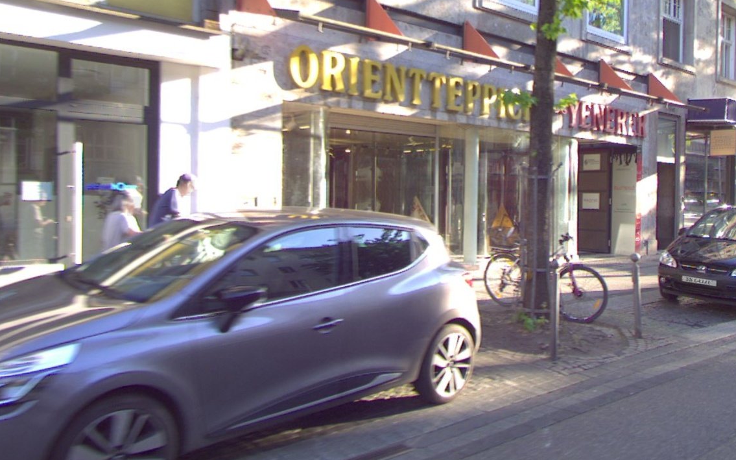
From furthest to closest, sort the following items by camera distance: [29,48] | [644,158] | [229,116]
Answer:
1. [644,158]
2. [229,116]
3. [29,48]

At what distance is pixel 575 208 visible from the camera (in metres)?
17.4

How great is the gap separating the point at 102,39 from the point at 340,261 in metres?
4.90

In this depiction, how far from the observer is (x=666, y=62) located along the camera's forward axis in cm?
1668

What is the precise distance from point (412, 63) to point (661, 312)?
217 inches

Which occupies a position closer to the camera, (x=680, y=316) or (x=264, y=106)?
(x=680, y=316)

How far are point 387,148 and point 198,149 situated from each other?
10.1 meters

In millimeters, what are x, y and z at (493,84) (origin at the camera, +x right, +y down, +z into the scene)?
(2423, -2701, 12247)

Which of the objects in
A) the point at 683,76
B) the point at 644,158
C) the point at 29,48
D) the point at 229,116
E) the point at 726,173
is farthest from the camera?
the point at 726,173

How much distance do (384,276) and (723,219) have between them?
878cm

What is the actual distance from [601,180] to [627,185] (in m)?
0.78

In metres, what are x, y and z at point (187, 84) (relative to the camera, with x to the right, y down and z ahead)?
(-2.42, -1.88, 8.59)

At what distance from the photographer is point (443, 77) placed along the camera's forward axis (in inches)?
449

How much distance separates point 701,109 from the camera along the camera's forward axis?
1743 centimetres

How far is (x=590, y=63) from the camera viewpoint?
14.5m

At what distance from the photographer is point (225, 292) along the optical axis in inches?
201

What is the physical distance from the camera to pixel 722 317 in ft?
28.0

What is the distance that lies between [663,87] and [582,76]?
310cm

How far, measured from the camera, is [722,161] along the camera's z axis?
66.9 feet

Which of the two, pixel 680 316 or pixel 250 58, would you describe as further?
pixel 250 58

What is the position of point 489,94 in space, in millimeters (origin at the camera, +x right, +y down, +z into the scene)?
(2351, -2518, 12252)

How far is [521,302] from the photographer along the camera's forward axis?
7472 millimetres

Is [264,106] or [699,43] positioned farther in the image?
[699,43]
